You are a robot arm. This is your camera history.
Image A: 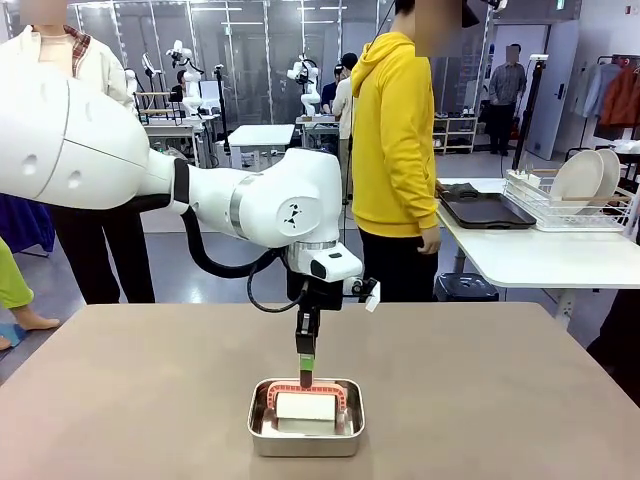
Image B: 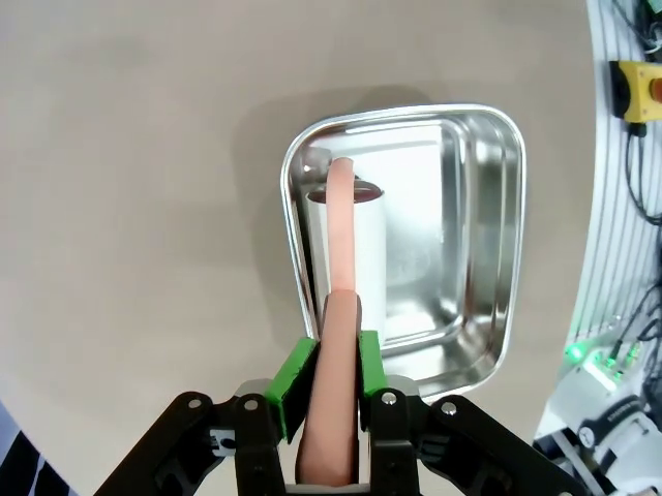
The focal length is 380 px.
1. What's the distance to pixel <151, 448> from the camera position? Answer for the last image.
3.3 in.
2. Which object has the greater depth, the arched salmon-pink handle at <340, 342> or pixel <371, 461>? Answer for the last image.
The arched salmon-pink handle at <340, 342>.
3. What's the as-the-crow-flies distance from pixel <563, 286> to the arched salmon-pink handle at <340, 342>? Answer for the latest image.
9.7 in.
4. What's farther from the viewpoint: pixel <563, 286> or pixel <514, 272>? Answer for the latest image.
Pixel <563, 286>.
